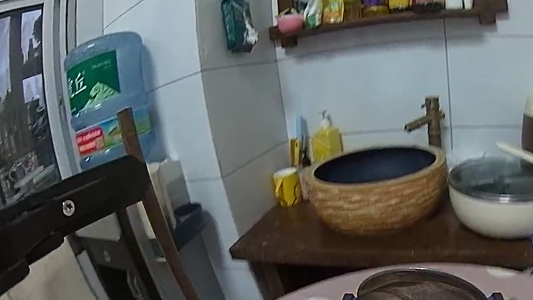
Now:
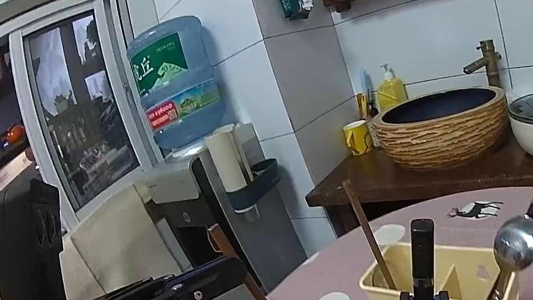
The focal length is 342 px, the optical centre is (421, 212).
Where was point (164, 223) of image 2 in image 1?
[85, 257]
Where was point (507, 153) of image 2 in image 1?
[442, 222]
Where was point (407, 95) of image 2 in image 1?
[342, 146]
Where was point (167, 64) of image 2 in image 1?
[101, 85]
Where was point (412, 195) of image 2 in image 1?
[340, 262]
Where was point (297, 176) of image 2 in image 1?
[221, 224]
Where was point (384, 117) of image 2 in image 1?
[317, 172]
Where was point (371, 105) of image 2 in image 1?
[304, 153]
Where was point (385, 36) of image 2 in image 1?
[328, 80]
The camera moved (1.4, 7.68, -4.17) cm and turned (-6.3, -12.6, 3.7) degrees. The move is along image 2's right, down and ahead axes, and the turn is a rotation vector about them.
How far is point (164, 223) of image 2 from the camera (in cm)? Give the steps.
Match in image 1: (85, 257)
Lens distortion: too large to triangulate
Estimated depth ≈ 92.7 cm
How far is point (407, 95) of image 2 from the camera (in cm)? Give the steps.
Match in image 1: (342, 146)
Lens distortion: too large to triangulate
Estimated depth ≈ 120.5 cm
